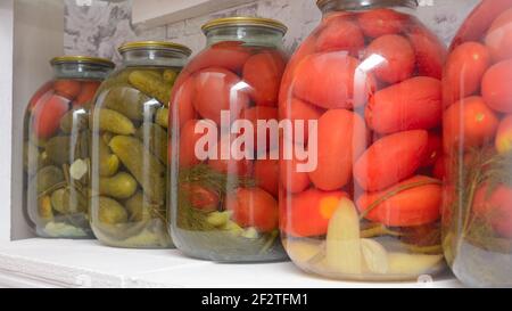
What's the distance from my viewpoint to the red tomato at <405, 203>?
1. 75 cm 2. 126 cm
Answer: 1
Could you tell me the width of the red tomato at <405, 203>?
1. 8 cm 2. 4 cm
Answer: 2
Width of the pickled cucumber at <141, 165> please.
1. 14 cm 2. 7 cm 3. 3 cm
Answer: 3
Along the viewing direction, how far away is the pickled cucumber at <141, 165>?
1. 154 cm 2. 95 cm 3. 252 cm
Answer: 2
